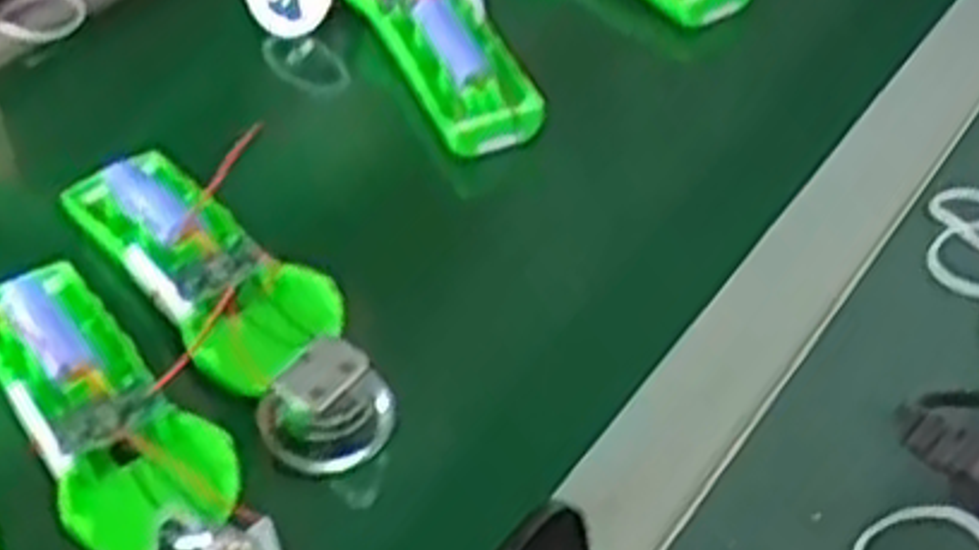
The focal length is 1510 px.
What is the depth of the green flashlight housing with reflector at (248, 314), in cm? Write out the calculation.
Opposite edges: (121, 158), (378, 454)
Real size ≈ 14.5 cm
Size in pixels = sqrt((378 - 121)^2 + (454 - 158)^2) = 392 px
Distance = focal length * real size / size in pixels = 1510 * 14.5 / 392 = 55.9 cm
